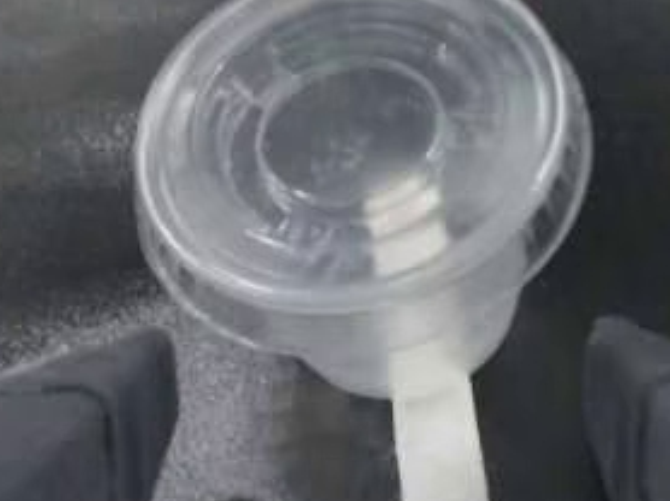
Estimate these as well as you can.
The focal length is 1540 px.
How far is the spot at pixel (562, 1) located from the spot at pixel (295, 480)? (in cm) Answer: 7.3
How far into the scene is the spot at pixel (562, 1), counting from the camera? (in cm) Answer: 19.6
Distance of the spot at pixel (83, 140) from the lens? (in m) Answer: 0.197
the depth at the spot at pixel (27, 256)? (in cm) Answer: 18.8
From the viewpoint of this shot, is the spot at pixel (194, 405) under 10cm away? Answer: No
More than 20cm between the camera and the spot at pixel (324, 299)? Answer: No
